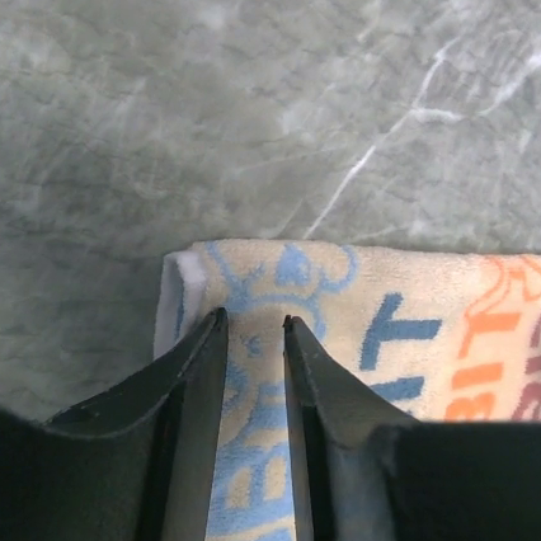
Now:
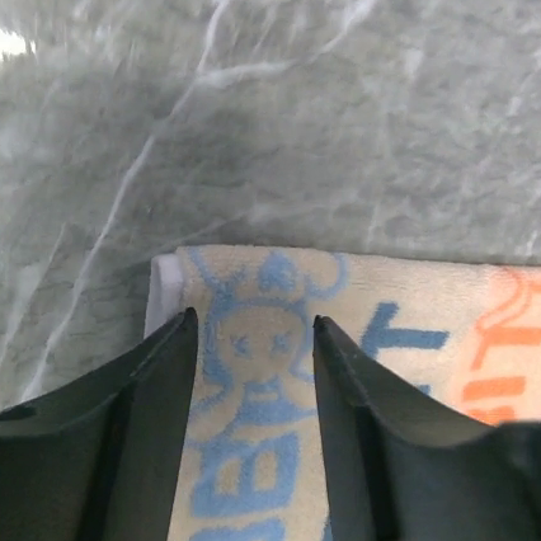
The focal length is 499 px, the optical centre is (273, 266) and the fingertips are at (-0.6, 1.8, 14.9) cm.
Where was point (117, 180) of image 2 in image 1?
[343, 174]
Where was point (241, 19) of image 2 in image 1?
[446, 75]
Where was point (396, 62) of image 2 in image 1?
[516, 136]
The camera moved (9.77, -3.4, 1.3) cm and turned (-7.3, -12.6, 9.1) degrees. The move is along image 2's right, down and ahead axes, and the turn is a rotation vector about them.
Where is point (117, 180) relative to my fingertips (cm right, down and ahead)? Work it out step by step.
Match in image 1: (343, 174)
Lens distortion: small
Without the rotation = (343, 174) rotated by (7.3, 12.6, -9.1) degrees = (442, 79)
Parallax in x = 442 − 117 = 325 px
Pixels from centre = 442 − 273 = 169 px
Depth = (focal length × move right − pixels from centre × move ahead) / parallax = (499 × 9.77 − 169 × 1.3) / 325 = (4875.23 − 219.7) / 325 = 4655.53 / 325 = 14.3 cm
Right of the camera = (x − centre x) × depth / focal length = (117 − 273) × 14.3 / 499 = -4.5 cm
Down from the camera = (y − centre y) × depth / focal length = (180 − 266) × 14.3 / 499 = -2.5 cm
Offset = (right, down, depth) − fingertips = (-4.5, -2.5, 14.3) − (-0.6, 1.8, 14.9) = (-3.9, -4.3, -0.6) cm
Between the fingers? no
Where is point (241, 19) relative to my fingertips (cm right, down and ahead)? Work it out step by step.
Match in image 1: (446, 75)
Lens distortion: small
Without the rotation = (446, 75) rotated by (7.3, 12.6, -9.1) degrees = (553, -68)
Parallax in x = 553 − 241 = 312 px
Pixels from centre = 553 − 273 = 280 px
Depth = (focal length × move right − pixels from centre × move ahead) / parallax = (499 × 9.77 − 280 × 1.3) / 312 = (4875.23 − 364) / 312 = 4511.23 / 312 = 14.5 cm
Right of the camera = (x − centre x) × depth / focal length = (241 − 273) × 14.5 / 499 = -0.9 cm
Down from the camera = (y − centre y) × depth / focal length = (19 − 266) × 14.5 / 499 = -7.2 cm
Offset = (right, down, depth) − fingertips = (-0.9, -7.2, 14.5) − (-0.6, 1.8, 14.9) = (-0.3, -9.0, -0.4) cm
Between the fingers? no
